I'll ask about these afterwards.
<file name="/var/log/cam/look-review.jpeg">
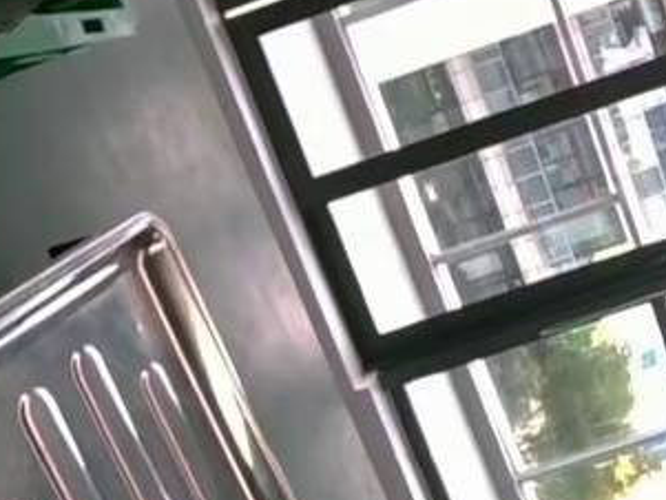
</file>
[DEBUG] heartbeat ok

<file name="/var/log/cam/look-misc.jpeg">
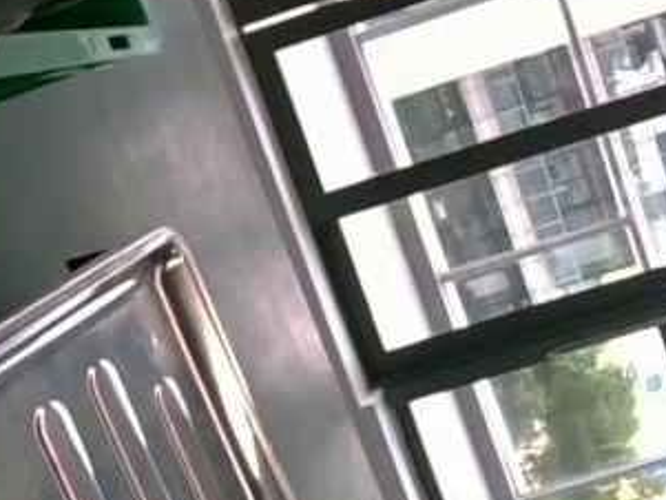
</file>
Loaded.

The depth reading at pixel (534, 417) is 2.99 meters.
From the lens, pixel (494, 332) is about 2.94 meters away.
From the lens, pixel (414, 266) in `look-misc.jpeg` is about 3.00 meters away.
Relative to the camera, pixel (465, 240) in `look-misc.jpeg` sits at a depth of 2.92 meters.
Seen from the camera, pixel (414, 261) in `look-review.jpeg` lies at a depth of 3.00 meters.
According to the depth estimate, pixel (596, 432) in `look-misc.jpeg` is 2.93 meters from the camera.
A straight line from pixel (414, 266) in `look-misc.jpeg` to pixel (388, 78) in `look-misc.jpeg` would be 0.58 meters long.
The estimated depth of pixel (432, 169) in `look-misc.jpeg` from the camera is 2.89 meters.
